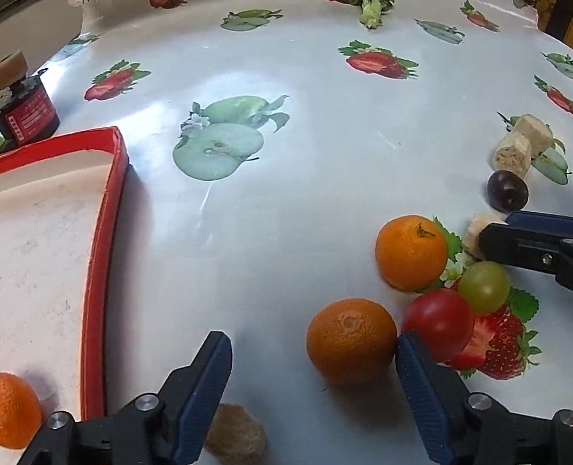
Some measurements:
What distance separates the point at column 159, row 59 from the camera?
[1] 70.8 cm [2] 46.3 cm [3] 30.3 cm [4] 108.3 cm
[3]
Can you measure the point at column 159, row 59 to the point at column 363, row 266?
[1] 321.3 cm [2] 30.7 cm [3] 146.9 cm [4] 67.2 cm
[2]
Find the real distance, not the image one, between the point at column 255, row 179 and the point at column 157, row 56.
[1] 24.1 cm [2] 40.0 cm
[1]
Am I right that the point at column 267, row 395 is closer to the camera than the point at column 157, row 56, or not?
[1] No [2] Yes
[2]
